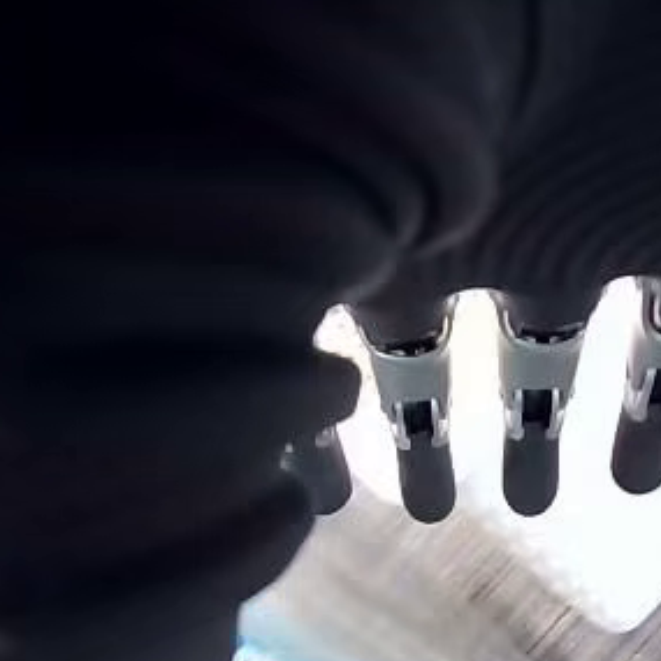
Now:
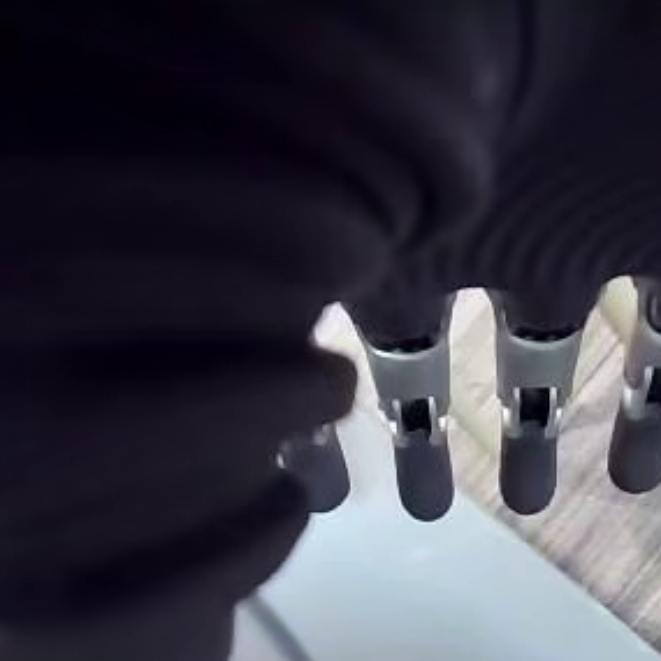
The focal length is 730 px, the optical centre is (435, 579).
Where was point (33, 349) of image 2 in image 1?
on the gripper
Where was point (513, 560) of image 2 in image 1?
out of view
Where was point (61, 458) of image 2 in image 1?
on the gripper
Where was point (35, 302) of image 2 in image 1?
on the gripper
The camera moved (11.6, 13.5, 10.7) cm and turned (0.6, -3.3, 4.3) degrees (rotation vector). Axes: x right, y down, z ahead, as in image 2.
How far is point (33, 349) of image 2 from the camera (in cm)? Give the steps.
Match in image 1: it moves with the camera, so can't triangulate
Estimated depth ≈ 4.8 cm
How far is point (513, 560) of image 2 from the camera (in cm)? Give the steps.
Match in image 1: out of view, so can't triangulate
Estimated depth ≈ 20.7 cm
